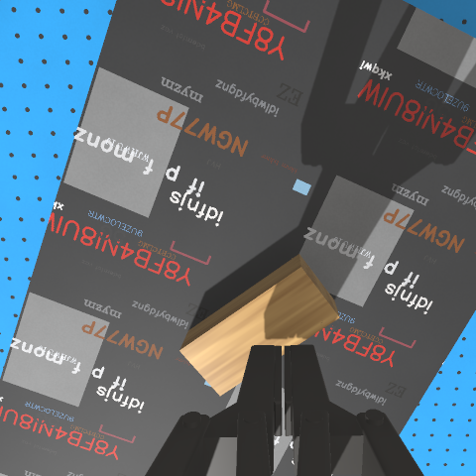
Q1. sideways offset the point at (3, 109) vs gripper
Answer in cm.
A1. Left 11.2 cm.

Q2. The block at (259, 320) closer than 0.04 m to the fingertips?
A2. Yes.

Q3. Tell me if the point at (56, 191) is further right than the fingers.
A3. No.

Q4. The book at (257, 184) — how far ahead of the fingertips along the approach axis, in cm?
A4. 2.2 cm.

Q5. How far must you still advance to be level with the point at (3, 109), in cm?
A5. 4.5 cm.

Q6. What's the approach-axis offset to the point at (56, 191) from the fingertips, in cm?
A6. 4.5 cm.

